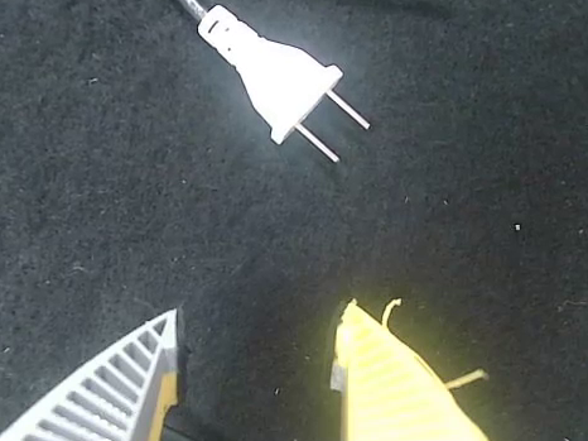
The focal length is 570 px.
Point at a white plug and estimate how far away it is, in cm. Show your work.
Pixel: (284, 78)
Endpoints: (251, 101), (313, 58)
Apparent size = sqrt((313 - 251)^2 + (101 - 58)^2) = 75 px
Real size: about 2.3 cm
Distance = focal length * real size / apparent size = 570 * 2.3 / 75 = 17.5 cm
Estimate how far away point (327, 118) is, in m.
0.17
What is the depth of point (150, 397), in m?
0.10
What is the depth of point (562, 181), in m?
0.17
